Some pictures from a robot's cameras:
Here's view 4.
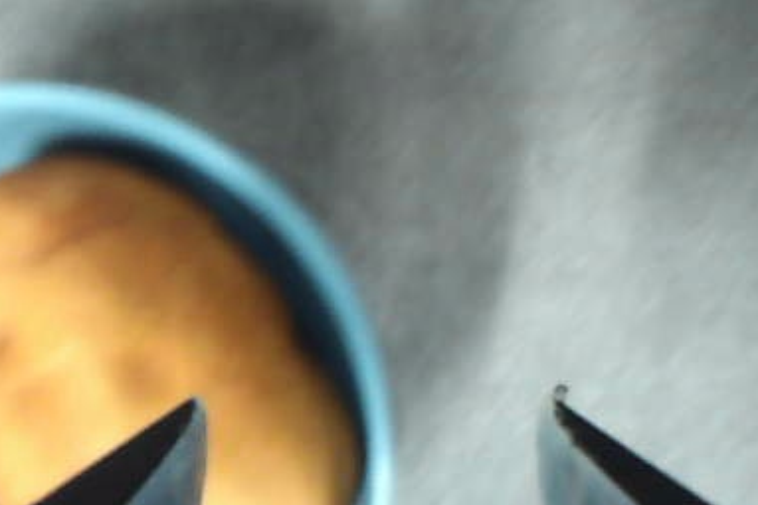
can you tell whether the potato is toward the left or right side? Left.
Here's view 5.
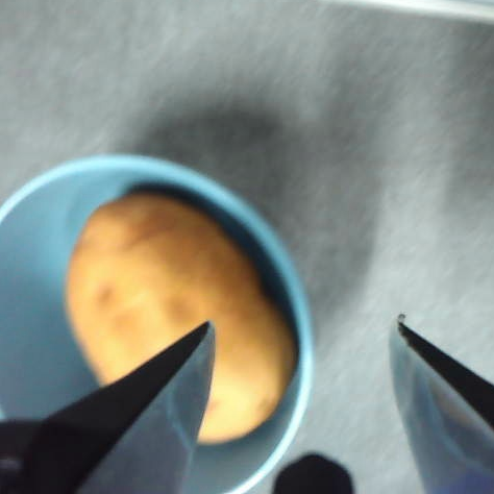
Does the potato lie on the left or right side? Left.
